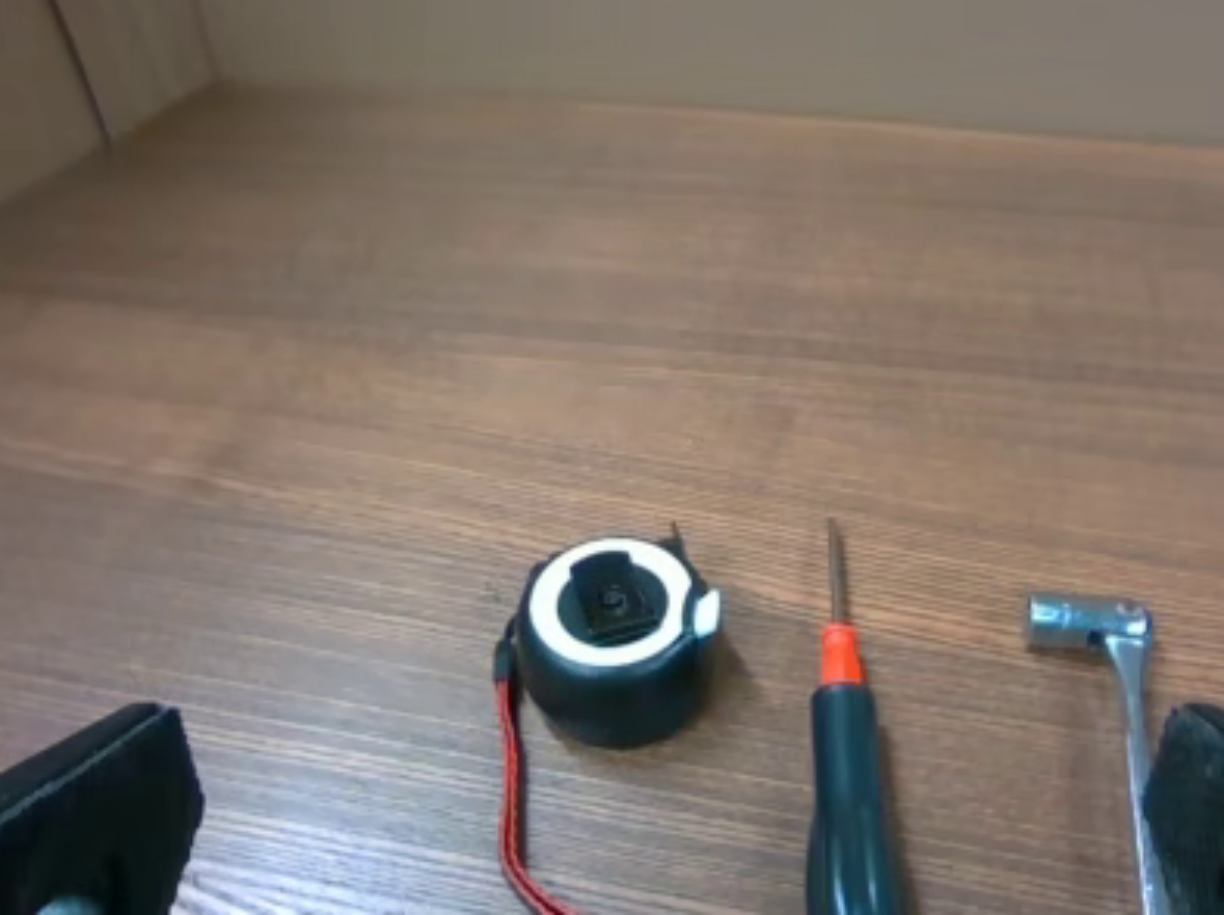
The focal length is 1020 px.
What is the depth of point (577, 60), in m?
0.636
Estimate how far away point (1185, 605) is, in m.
0.307
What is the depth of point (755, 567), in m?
0.326
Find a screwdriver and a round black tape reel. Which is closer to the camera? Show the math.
Screwdriver: pixel (870, 869), depth ≈ 22.7 cm
Round black tape reel: pixel (621, 608), depth ≈ 27.2 cm
Depths: 22.7 < 27.2
Closer: screwdriver
